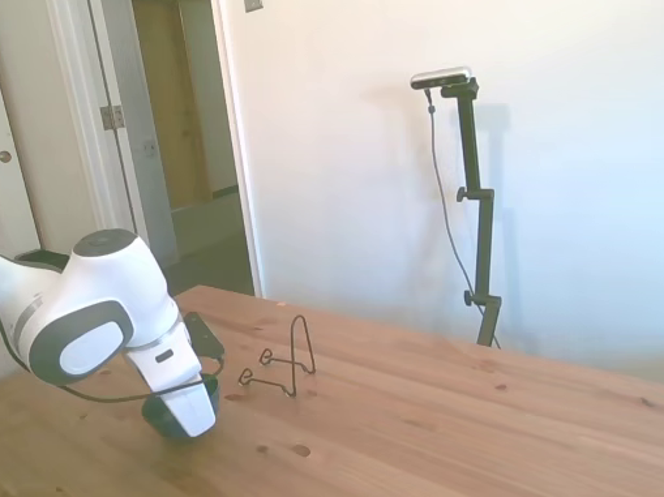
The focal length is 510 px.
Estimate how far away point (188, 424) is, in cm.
61.4
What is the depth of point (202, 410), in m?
0.62
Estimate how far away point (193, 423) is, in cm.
61.7
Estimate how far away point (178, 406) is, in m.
0.60
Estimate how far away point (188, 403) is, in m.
0.61
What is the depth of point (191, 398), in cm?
60.7
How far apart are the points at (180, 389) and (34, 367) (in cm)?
16.4
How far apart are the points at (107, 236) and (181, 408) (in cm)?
22.1
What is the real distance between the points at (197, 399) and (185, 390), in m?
0.02
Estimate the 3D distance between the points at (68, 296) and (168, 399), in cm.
17.0
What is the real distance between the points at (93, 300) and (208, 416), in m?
0.20
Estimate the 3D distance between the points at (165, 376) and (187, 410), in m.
0.05
